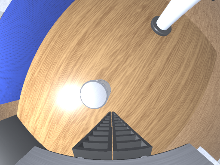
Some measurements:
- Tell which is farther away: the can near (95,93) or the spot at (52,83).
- Probably the spot at (52,83).
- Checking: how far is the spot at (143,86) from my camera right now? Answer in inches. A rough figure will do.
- I'd say 13 inches.
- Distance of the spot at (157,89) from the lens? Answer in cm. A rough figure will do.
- Somewhere near 32 centimetres.
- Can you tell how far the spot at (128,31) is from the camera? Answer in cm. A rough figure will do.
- 32 centimetres, roughly.
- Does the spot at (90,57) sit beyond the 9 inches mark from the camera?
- yes
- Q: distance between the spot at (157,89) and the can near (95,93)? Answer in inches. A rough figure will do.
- Roughly 9 inches.
